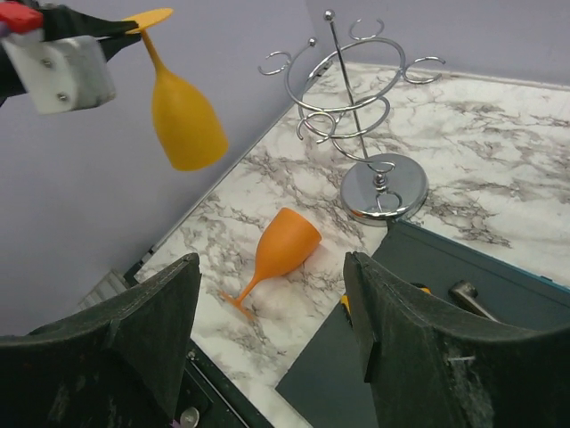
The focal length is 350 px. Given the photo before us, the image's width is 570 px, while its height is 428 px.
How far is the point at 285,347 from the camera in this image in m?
0.507

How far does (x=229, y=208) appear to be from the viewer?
0.721 m

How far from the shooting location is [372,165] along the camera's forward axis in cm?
61.9

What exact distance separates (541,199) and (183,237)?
62.7 cm

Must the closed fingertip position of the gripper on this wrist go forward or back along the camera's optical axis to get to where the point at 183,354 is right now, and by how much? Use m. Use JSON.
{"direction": "back", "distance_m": 0.024}

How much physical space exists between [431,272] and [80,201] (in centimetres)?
60.7

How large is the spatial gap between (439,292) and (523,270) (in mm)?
99

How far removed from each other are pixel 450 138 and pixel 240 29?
19.02 inches

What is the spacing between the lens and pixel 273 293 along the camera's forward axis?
0.565m

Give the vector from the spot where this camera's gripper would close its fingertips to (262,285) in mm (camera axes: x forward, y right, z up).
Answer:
(433, -37, -96)

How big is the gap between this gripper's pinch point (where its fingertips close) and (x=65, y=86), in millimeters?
180

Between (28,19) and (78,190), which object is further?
(78,190)

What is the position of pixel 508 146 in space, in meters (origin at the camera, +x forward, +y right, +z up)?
(0.567, 0.362, 0.114)

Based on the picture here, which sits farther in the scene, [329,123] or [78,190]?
[329,123]

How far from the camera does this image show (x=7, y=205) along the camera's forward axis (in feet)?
1.841

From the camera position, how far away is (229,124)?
0.806 meters

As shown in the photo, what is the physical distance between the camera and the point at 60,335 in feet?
0.225

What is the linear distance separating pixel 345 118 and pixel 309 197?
0.713 feet

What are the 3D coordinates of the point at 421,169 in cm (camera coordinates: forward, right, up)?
(58.0, 22.3, 7.8)

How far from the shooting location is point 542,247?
0.458 m

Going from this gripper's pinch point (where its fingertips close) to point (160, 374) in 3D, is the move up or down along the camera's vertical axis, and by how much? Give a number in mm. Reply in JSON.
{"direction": "down", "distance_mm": 27}

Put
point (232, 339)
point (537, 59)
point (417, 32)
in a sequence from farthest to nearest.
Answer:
point (417, 32)
point (537, 59)
point (232, 339)

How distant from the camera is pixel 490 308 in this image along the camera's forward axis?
15.64 inches

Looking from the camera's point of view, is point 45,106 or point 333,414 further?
point 333,414

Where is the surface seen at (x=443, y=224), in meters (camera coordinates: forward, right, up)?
(0.530, 0.237, -0.012)

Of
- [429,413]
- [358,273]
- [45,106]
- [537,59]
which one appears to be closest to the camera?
[429,413]

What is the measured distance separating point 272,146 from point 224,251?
27.0 cm
